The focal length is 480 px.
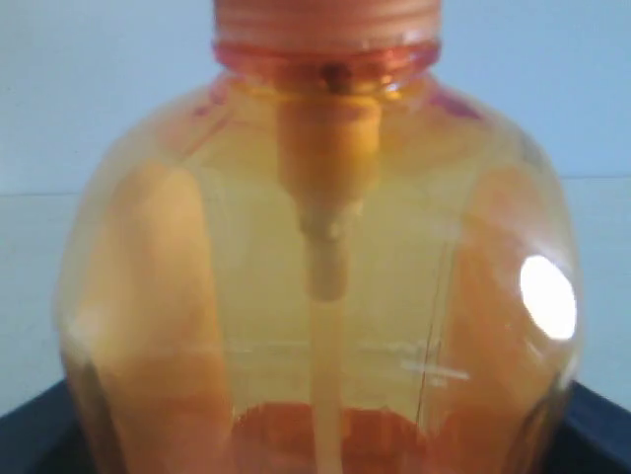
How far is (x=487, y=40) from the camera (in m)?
0.454

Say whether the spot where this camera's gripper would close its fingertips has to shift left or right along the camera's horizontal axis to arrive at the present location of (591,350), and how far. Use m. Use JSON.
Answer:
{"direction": "right", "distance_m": 0.181}

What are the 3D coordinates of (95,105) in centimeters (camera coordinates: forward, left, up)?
(49.2, 22.0, 11.2)

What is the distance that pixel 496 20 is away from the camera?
0.443m

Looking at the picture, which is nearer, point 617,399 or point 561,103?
point 617,399

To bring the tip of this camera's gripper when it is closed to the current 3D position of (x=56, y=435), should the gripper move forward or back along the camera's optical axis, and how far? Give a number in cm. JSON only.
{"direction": "back", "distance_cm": 5.5}

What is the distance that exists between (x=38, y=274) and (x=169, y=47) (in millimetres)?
234

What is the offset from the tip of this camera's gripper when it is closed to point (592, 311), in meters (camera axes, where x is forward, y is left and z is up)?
(0.231, -0.199, -0.036)

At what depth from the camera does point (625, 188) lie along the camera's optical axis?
50.6 cm

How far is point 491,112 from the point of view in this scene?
0.496 m

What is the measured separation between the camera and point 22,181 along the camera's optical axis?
1.750 feet

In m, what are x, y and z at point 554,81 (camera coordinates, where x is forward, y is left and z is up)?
(0.475, -0.232, 0.131)

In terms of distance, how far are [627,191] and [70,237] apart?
551mm

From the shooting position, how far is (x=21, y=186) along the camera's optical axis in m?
0.536

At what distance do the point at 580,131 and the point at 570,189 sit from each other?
0.194ft

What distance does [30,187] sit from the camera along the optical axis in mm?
537

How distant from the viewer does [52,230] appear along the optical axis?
1.544 feet

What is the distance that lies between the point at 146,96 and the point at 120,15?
0.248 feet

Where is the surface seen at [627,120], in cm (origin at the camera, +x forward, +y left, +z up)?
(49.7, -31.7, 9.7)

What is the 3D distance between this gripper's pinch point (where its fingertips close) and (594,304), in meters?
0.314

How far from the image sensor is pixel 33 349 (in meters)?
0.337

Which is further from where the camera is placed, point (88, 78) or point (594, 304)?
point (88, 78)

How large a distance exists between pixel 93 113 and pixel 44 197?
0.114 meters

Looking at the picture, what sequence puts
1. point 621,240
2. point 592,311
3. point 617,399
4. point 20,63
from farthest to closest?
point 20,63, point 621,240, point 592,311, point 617,399

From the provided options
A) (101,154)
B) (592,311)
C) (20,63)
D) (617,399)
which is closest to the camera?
(617,399)

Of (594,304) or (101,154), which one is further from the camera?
(101,154)

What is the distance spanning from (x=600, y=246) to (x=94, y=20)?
1.618ft
